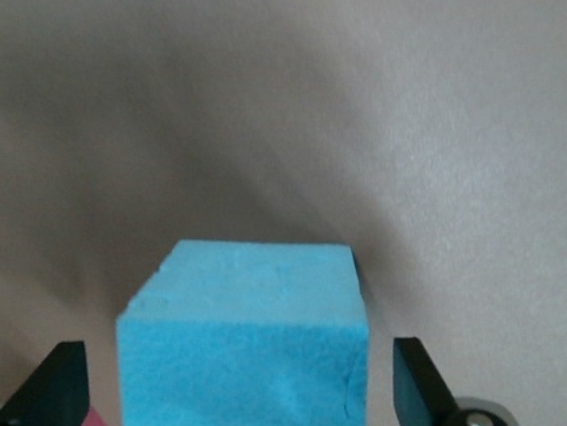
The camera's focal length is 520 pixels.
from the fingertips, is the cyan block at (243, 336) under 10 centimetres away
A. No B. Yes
B
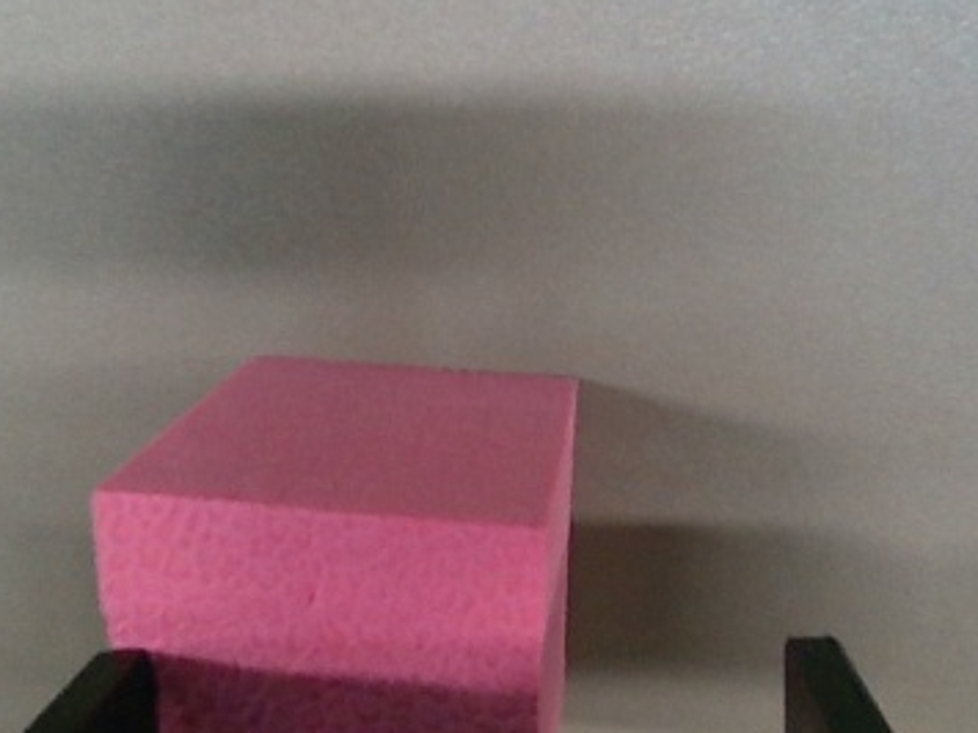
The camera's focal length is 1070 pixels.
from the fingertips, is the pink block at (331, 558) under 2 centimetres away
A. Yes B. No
B
